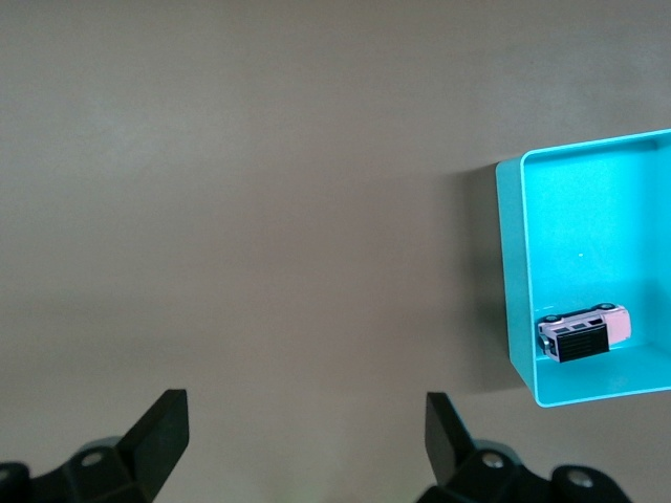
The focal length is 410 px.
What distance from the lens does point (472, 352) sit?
610 millimetres

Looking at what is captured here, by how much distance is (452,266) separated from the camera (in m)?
0.586

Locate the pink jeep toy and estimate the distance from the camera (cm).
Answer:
(585, 331), 55.0 cm

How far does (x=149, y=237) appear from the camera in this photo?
57.7 centimetres

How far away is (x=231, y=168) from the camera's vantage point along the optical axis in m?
0.559

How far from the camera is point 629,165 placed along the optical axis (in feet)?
1.833

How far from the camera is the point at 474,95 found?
543mm

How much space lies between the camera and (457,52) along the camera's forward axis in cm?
53.3

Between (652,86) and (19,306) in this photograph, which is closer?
(652,86)

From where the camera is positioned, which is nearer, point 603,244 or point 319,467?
point 603,244

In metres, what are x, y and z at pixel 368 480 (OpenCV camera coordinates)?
(0.049, 0.366, 0.649)

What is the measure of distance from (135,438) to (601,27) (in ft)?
2.213

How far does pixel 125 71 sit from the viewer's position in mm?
536

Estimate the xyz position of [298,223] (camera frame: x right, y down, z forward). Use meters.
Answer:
(-0.056, -0.042, 0.574)

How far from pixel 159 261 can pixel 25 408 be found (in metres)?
0.326

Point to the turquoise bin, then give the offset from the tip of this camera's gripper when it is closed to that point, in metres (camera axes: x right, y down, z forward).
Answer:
(514, 272), offset (0.245, -0.033, 0.374)

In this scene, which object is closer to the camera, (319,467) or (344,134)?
(344,134)

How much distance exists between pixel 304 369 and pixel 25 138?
0.508 m

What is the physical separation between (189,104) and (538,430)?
711mm
